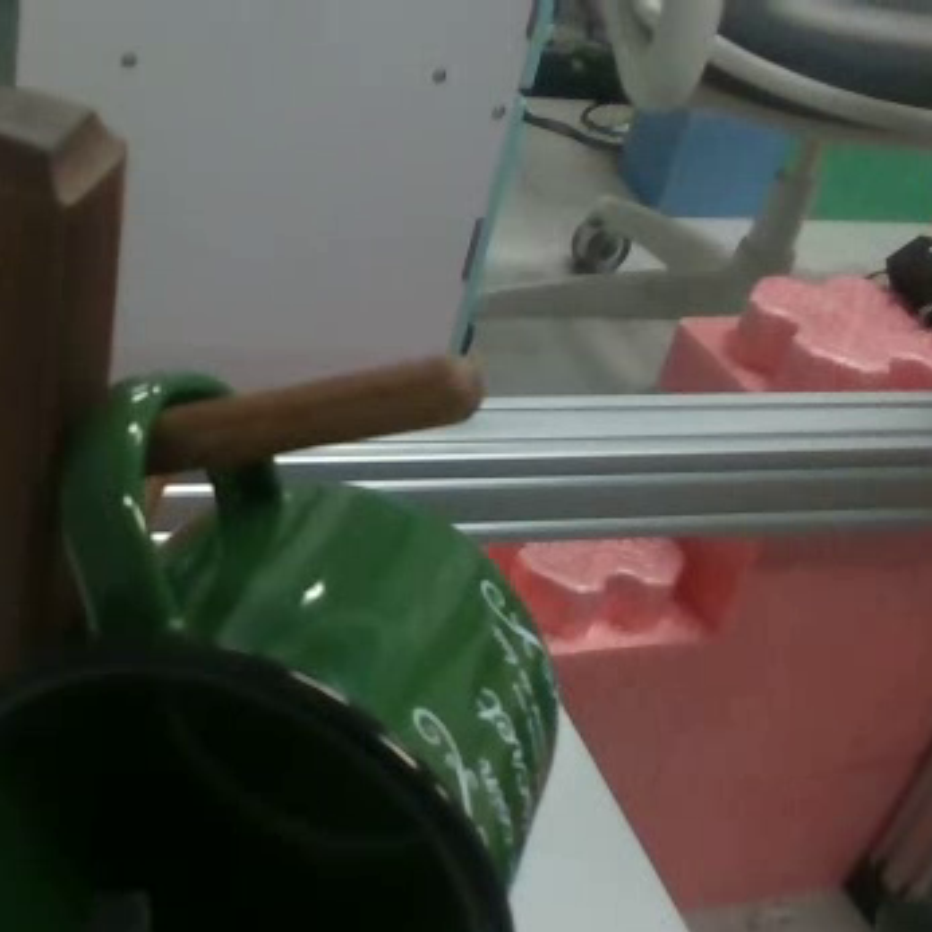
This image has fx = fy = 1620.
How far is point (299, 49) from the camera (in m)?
0.94
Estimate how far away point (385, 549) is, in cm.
25.6
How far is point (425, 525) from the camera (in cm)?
26.5
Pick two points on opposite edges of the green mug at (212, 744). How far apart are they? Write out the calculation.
Real size ≈ 6.9 cm
Endpoints: (40, 666), (510, 880)
Apparent size = √((510 − 40)² + (880 − 666)²) = 516 px
